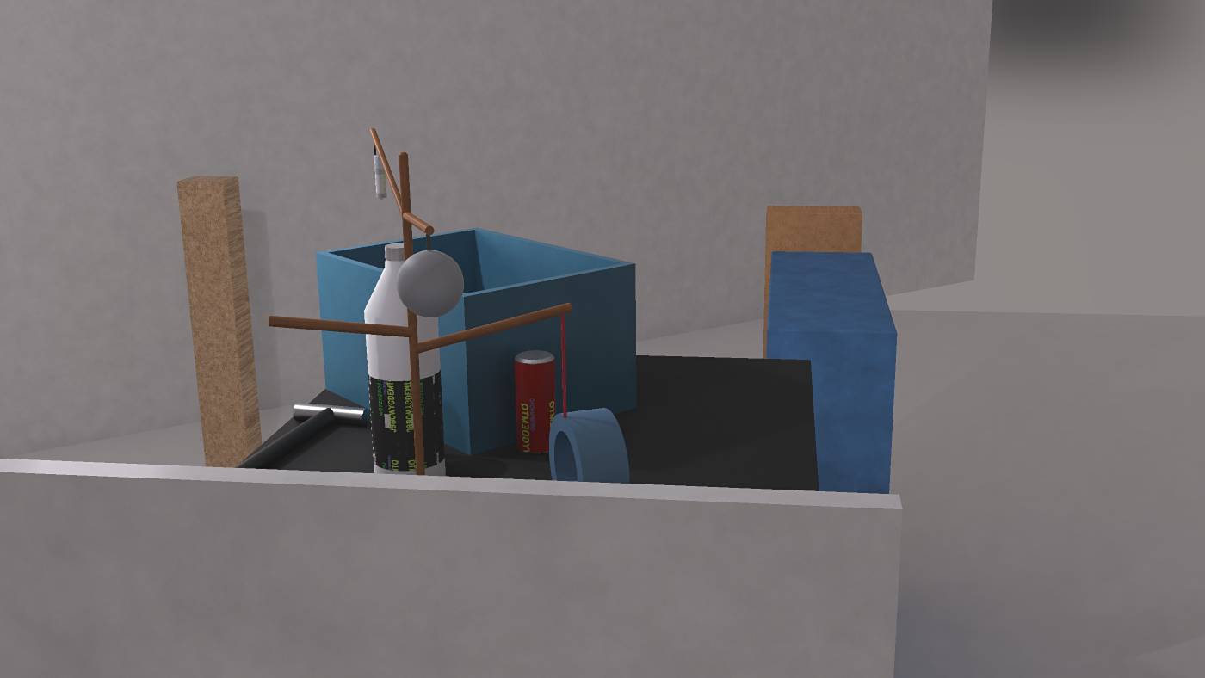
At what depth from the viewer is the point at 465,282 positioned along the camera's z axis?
6.992 ft

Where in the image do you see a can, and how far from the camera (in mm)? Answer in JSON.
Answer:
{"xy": [534, 400], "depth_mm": 1691}

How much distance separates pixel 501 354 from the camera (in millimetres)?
1719

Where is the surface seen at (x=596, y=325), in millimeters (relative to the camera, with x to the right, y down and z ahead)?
(-9, -19, 1820)

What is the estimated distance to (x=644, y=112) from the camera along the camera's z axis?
545.8cm

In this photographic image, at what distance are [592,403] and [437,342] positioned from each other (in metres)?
0.667

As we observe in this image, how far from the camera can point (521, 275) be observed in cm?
204.6

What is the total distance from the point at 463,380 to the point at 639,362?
1.645 ft

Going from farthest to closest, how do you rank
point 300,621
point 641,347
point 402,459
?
point 641,347
point 402,459
point 300,621

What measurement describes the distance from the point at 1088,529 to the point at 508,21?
2865 mm

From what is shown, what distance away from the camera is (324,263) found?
6.365ft

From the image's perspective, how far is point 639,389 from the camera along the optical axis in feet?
6.535

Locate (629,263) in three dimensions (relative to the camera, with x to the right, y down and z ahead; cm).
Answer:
(3.9, -10.9, 184.5)

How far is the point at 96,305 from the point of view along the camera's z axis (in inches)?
174.56

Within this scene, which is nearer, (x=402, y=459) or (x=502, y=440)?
(x=402, y=459)

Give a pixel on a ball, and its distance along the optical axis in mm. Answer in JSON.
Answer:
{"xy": [429, 283], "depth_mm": 1051}

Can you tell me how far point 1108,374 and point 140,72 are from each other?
3.841 m

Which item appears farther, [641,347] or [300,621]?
[641,347]

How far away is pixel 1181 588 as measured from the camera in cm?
332.5
